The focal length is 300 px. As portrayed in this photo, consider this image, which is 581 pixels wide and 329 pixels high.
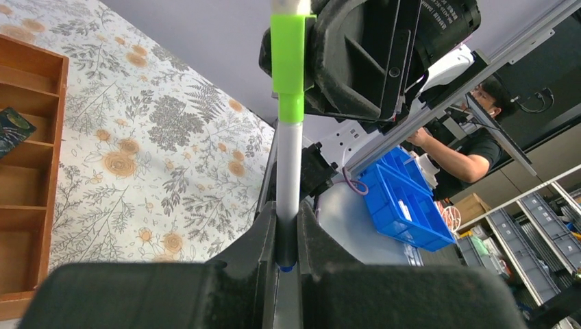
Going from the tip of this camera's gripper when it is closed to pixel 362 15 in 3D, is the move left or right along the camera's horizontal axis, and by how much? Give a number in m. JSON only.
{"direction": "right", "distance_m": 0.038}

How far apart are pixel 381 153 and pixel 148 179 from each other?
0.640 meters

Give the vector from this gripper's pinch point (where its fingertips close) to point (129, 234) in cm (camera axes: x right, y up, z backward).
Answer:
(-20.8, -6.8, -23.0)

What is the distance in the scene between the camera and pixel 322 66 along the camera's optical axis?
9.3cm

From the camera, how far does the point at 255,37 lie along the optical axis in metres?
0.725

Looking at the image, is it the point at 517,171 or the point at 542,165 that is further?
the point at 517,171

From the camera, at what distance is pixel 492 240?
11.724ft

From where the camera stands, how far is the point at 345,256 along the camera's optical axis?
7.7 centimetres

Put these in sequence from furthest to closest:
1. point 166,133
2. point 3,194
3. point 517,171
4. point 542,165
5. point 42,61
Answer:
point 517,171
point 542,165
point 166,133
point 42,61
point 3,194

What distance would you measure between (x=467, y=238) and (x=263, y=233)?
429.2cm

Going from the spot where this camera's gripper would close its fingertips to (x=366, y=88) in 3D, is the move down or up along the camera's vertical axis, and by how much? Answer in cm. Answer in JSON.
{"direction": "up", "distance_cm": 6.1}

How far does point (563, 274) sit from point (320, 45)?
4120 mm

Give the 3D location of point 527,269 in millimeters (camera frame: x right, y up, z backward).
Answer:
(2524, -1100, -3117)

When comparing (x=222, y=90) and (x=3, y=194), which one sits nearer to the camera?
(x=3, y=194)

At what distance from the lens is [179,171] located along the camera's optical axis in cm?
50.0

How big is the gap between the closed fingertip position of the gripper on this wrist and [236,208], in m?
0.401

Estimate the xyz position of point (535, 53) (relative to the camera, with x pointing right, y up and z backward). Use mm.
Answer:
(681, 316, -815)

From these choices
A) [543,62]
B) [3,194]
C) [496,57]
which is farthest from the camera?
[543,62]

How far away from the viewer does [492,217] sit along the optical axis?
3699mm

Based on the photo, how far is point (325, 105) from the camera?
0.152 metres

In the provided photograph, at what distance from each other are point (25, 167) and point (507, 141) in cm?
112.3

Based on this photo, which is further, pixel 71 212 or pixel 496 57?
pixel 496 57

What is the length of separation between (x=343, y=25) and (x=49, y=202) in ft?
1.109

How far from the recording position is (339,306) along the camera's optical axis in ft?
0.103

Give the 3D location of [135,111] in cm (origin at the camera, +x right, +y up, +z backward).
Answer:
(-27.6, 9.8, -51.7)

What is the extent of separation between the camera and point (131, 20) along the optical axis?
70.2 cm

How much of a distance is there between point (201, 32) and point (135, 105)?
301 millimetres
